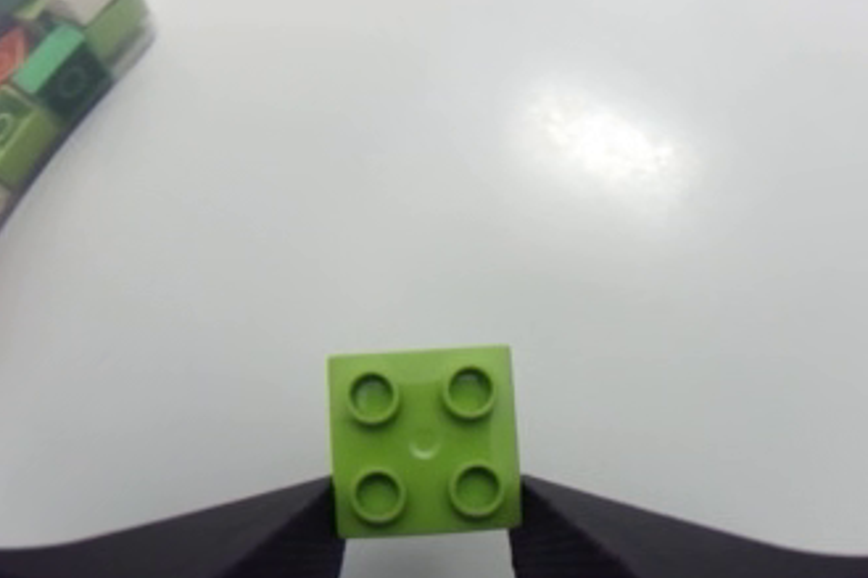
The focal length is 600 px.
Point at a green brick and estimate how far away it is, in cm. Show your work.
Pixel: (418, 402)
Endpoints: (418, 351), (430, 532)
Apparent size = √((430 − 418)² + (532 − 351)²) = 181 px
True size ≈ 3.0 cm
Distance from the camera = focal length × true size / apparent size = 600 × 3.0 / 181 = 9.9 cm
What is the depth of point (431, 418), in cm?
9.6
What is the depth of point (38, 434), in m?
0.179
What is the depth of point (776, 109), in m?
0.193
